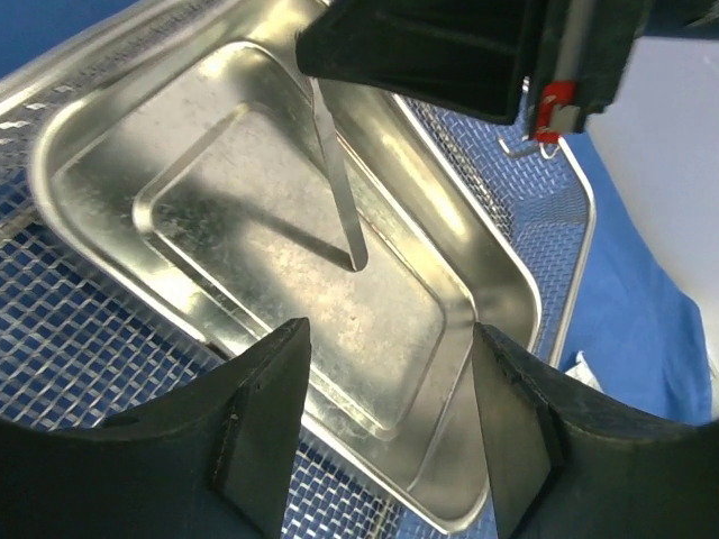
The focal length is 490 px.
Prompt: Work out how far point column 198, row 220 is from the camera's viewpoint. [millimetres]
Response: 209 millimetres from the camera.

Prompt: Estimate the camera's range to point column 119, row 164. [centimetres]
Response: 19.3 centimetres, roughly.

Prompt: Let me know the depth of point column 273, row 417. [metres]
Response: Estimated at 0.105 metres.

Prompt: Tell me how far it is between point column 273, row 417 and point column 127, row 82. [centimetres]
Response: They're about 12.4 centimetres apart.

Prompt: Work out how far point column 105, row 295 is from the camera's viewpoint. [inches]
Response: Point column 105, row 295 sits about 7.4 inches away.

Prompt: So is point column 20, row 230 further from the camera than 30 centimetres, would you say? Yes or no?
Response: no

